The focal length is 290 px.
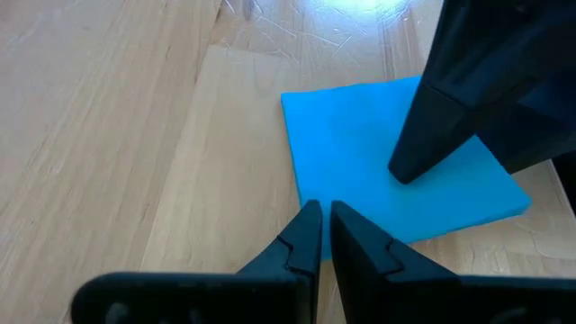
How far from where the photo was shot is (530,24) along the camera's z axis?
0.08 m

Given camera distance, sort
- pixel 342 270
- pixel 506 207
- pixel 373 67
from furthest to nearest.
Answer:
pixel 373 67, pixel 506 207, pixel 342 270

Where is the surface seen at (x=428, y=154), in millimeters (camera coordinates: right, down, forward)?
(49, -4, 103)

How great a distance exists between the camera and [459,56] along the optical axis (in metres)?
0.09

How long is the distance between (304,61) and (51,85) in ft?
0.34

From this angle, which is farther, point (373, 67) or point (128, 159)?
point (373, 67)

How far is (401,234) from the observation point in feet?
0.32

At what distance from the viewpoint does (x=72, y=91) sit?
0.11m

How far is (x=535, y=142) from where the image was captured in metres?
0.11

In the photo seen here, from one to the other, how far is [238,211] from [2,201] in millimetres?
71

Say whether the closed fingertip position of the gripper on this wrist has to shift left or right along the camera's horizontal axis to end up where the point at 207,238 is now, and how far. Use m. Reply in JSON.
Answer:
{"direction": "left", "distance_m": 0.037}

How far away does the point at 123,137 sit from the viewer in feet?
0.34

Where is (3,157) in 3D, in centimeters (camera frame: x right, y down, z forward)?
(-9.3, -0.2, 9.3)

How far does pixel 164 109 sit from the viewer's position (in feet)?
0.37

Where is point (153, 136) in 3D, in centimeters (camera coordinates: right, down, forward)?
(-5.0, -1.1, 10.6)

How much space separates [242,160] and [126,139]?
0.137 ft

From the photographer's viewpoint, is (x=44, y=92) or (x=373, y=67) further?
(x=373, y=67)

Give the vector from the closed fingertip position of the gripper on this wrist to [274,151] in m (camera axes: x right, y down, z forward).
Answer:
(-0.016, -0.024, 0.004)

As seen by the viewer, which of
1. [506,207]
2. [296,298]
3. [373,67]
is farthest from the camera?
[373,67]

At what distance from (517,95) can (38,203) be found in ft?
0.51

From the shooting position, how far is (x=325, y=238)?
0.317 feet

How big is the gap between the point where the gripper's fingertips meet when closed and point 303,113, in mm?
42

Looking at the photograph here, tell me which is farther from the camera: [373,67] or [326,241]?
[373,67]

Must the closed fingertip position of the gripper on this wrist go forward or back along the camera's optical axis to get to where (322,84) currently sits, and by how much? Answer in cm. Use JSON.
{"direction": "forward", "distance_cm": 2.5}

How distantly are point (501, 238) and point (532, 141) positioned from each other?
0.127 ft

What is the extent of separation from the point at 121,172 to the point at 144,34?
0.07 m

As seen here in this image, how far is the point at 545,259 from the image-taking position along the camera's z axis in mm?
113
